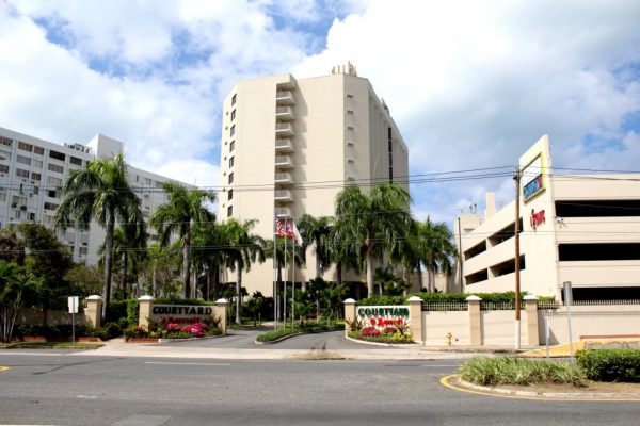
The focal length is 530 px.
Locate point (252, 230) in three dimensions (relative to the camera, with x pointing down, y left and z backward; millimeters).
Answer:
(2456, 9450, -73812)

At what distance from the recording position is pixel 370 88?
79312 millimetres

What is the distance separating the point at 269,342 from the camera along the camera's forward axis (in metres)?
30.2

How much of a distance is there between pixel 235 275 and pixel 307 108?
2633cm

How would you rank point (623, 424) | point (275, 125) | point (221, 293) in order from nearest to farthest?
point (623, 424) < point (221, 293) < point (275, 125)

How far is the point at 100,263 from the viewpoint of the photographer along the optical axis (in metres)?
61.9

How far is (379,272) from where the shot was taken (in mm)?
44219

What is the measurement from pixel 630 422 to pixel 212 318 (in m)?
31.6

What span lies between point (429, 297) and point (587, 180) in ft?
51.9

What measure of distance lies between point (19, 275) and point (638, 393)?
98.7 feet

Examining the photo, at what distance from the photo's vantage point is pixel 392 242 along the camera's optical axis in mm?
41344

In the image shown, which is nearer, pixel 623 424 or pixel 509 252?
pixel 623 424

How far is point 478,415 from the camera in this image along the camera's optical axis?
30.3 ft

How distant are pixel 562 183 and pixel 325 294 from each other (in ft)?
73.2

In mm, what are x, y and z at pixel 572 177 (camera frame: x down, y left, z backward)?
(-2533, -17882, -37500)

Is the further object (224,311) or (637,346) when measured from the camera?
(224,311)

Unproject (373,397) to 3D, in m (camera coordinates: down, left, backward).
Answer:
(3.97, -1.15, -11.34)

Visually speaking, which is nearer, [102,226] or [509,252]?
[102,226]

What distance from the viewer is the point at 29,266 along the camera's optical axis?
46.3 m

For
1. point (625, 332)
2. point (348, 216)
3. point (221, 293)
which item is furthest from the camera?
point (221, 293)

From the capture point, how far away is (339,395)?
11586mm

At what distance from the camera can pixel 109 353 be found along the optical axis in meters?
24.8

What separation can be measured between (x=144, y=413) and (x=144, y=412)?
10cm
